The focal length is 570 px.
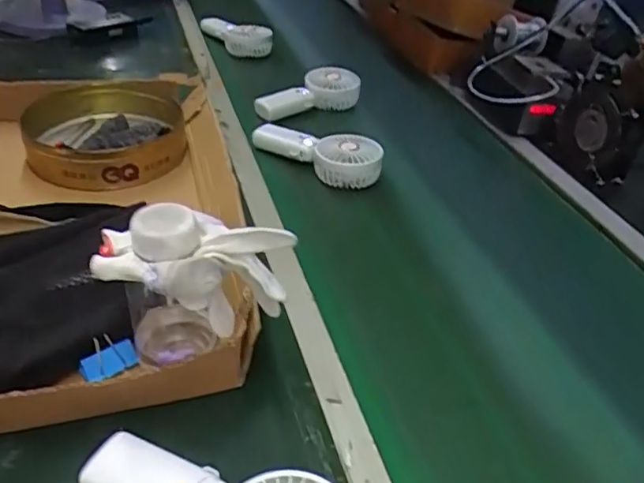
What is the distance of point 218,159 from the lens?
78.3cm

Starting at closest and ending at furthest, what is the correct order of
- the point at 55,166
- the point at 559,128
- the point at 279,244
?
1. the point at 279,244
2. the point at 55,166
3. the point at 559,128

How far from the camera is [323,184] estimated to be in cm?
75.6

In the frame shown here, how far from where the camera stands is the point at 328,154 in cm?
74.6

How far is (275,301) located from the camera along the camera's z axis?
413mm

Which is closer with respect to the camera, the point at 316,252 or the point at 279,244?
the point at 279,244

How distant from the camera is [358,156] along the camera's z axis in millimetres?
736

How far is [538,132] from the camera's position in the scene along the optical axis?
89.2 centimetres

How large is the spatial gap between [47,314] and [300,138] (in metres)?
0.446

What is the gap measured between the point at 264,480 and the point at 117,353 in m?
0.167

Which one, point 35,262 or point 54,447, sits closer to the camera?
point 54,447

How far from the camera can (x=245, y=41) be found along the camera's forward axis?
43.18 inches

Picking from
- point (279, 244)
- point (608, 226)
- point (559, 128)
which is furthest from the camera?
point (559, 128)

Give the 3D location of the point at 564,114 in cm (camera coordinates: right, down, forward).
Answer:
(36.8, -19.3, 86.7)

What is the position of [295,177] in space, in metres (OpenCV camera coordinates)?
(-0.036, -0.087, 0.770)

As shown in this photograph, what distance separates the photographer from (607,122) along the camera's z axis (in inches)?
31.70

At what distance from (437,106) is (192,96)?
413mm

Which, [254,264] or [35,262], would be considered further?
[35,262]

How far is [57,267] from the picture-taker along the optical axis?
44.6 cm

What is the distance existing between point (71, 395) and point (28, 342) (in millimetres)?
60

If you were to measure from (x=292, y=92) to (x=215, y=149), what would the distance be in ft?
0.623

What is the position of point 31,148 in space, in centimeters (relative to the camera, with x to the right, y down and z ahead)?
(-30.9, -9.9, 60.9)

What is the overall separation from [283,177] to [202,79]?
253mm
